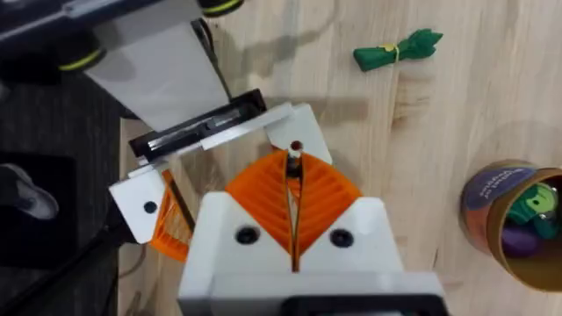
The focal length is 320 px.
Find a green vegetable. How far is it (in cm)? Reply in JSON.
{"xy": [399, 50], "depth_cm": 39.8}
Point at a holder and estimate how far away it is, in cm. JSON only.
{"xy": [494, 207], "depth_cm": 36.3}
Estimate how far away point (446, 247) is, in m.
0.455
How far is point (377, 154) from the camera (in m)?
0.435
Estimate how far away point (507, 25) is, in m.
0.412
